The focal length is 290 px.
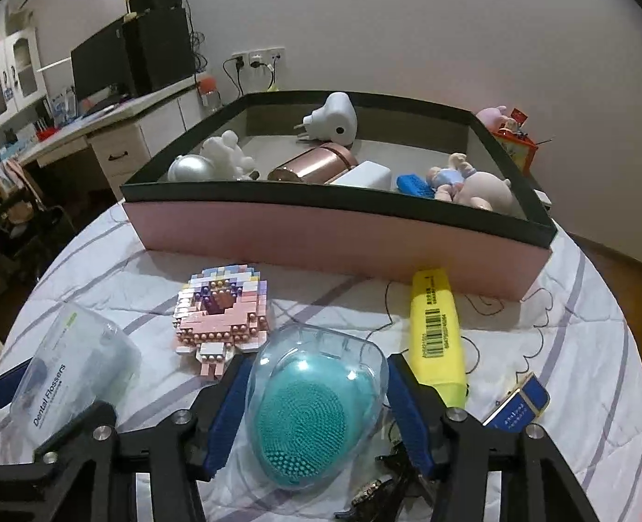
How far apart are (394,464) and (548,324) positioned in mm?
132

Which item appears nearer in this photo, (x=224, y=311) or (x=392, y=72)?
(x=224, y=311)

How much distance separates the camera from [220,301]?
13.6 centimetres

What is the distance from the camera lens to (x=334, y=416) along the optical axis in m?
0.09

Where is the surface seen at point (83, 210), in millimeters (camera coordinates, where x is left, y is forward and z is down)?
(1796, 1599, -446)

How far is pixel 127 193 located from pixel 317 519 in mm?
217

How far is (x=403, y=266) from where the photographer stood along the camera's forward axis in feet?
0.51

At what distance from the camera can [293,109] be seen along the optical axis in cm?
31.5

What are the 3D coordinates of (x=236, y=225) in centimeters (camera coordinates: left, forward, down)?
(4.9, 16.1, -2.1)

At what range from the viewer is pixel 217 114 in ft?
0.86

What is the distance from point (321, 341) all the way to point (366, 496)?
0.07 m

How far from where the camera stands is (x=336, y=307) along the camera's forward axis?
0.15 meters

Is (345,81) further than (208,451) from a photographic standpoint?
Yes

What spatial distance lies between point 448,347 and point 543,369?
0.07 meters

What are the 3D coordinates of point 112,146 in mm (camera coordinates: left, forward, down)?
(761, 788, -446)

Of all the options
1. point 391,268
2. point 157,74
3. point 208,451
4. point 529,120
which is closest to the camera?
point 208,451

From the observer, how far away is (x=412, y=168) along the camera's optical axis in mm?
264

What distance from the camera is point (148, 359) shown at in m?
0.13

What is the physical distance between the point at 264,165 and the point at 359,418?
24.6 centimetres

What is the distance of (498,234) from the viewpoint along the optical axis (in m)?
0.13

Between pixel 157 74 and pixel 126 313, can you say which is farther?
pixel 157 74

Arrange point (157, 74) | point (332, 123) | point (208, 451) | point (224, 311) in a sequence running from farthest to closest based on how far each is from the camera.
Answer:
1. point (157, 74)
2. point (332, 123)
3. point (224, 311)
4. point (208, 451)

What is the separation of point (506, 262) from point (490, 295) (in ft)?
0.09
